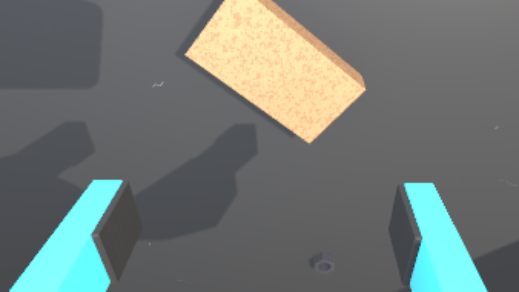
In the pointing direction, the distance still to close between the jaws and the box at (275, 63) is 103 millimeters.
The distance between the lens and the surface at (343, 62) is 221 millimeters.
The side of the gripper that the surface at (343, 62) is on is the right.
